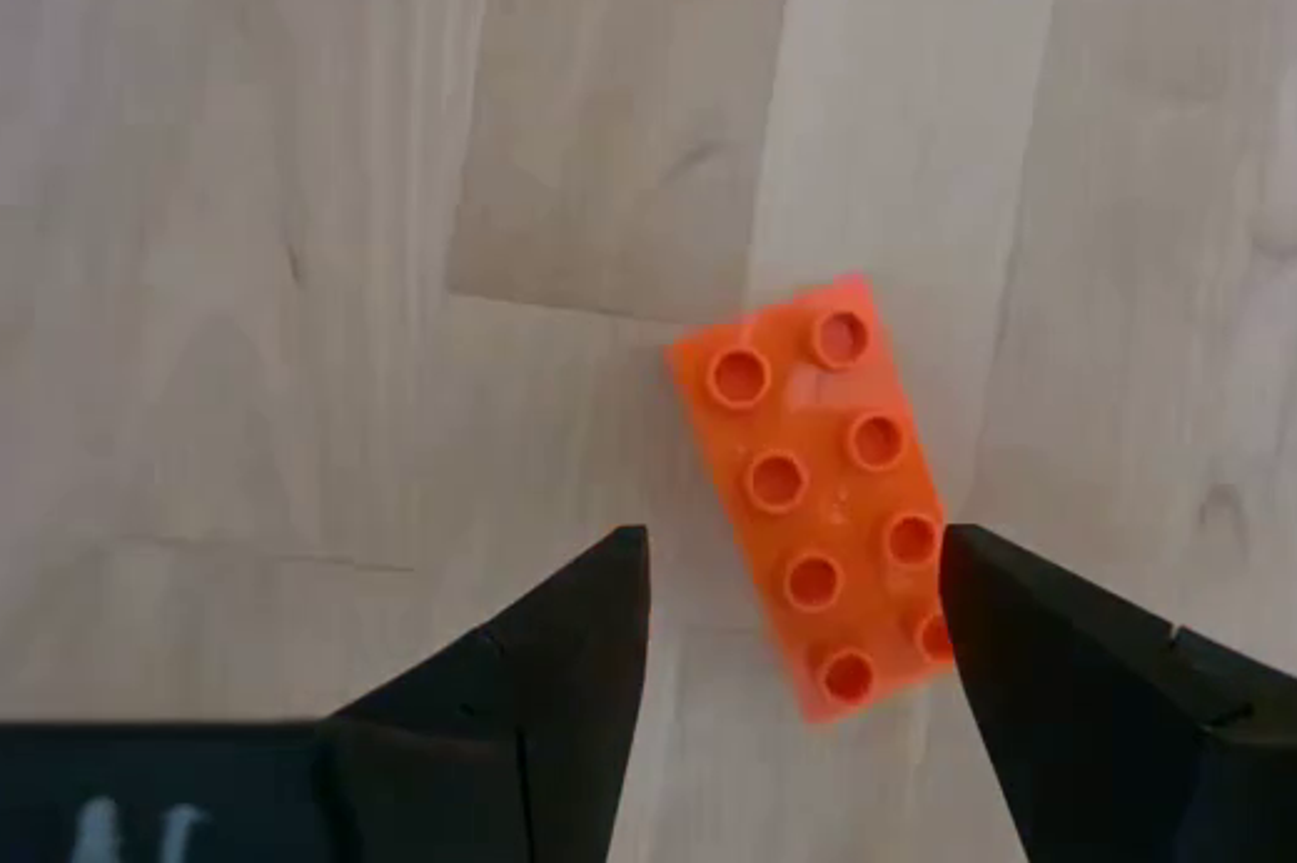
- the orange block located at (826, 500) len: 63mm
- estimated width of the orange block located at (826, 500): 32mm
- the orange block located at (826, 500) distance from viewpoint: 124mm
